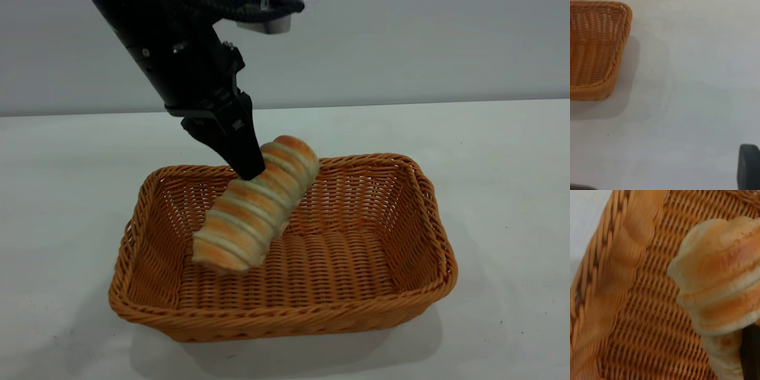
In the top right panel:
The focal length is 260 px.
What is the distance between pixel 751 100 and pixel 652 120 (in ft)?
0.623

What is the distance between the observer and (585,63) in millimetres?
517

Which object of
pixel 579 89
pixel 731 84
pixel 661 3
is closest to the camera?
pixel 579 89

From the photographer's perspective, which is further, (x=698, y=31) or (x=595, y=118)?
(x=698, y=31)

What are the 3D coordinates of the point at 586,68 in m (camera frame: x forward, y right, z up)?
(0.510, -0.150, 0.051)

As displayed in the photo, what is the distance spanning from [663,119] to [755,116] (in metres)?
0.167

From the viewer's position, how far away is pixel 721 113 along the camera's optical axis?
46.5 centimetres

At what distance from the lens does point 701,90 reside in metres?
0.492

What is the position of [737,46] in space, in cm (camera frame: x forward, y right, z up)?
(54.8, 15.4, 10.3)

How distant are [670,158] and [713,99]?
0.138 metres

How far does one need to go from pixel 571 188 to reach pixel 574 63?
0.236 meters

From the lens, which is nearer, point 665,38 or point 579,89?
point 579,89

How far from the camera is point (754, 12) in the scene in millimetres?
603

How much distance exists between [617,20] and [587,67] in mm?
106

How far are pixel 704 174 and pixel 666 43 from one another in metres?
0.286

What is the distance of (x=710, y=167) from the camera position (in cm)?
41.4

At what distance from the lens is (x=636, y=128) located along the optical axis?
45.4 centimetres

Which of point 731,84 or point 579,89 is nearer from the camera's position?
point 579,89

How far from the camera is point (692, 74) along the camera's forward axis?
51.2cm

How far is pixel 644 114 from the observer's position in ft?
1.537

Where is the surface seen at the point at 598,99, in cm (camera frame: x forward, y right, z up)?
(47.4, -11.9, -0.9)

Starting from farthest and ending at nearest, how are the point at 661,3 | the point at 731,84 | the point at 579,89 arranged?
the point at 661,3 > the point at 731,84 > the point at 579,89

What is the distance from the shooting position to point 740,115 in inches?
18.18
